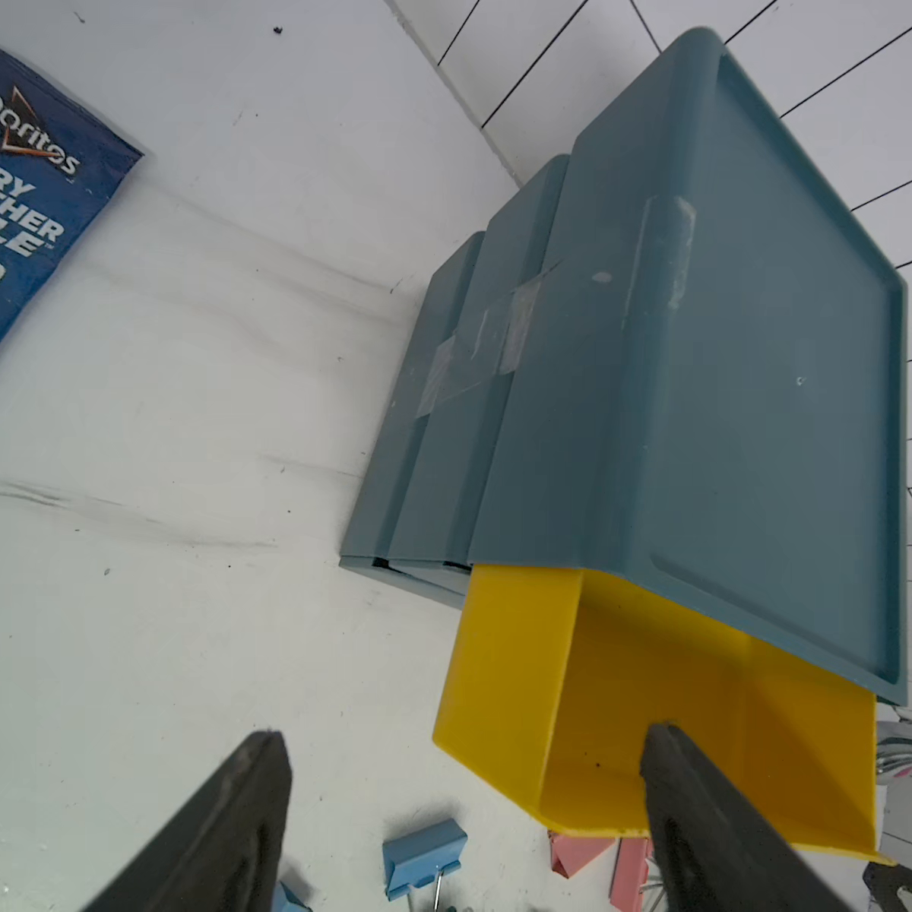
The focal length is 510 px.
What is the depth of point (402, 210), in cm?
38.5
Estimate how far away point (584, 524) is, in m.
0.148
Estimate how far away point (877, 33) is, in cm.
29.1
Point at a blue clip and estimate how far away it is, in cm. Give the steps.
Position in the image: (422, 856)
Edge pixels: (385, 872), (465, 842)
Apparent size = sqrt((465 - 385)**2 + (872 - 842)**2) = 85 px
Physical size ~ 5.2 cm
Distance = focal length * physical size / apparent size = 510 * 5.2 / 85 = 31.2 cm
